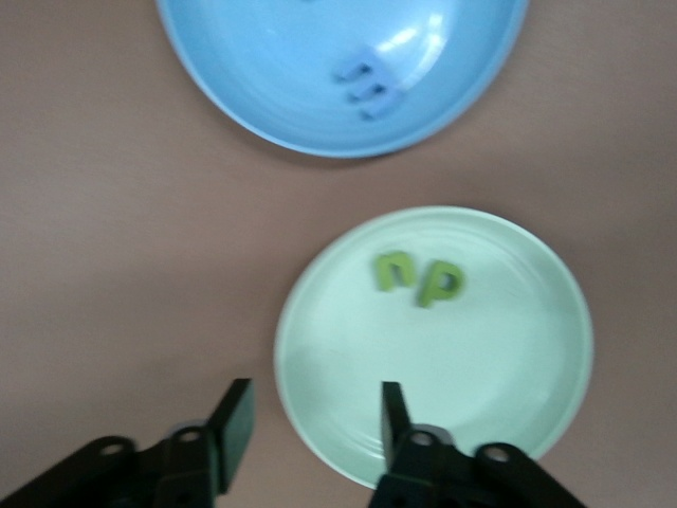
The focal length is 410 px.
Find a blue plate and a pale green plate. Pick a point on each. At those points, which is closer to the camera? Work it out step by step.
Blue plate: pixel (330, 78), depth ≈ 24.7 cm
Pale green plate: pixel (490, 362), depth ≈ 28.5 cm
Comparison: 24.7 < 28.5
Closer: blue plate
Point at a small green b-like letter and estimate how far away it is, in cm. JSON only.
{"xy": [445, 279], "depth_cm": 27.1}
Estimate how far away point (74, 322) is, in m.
0.28
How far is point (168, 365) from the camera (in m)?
0.28
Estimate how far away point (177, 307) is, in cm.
27.6
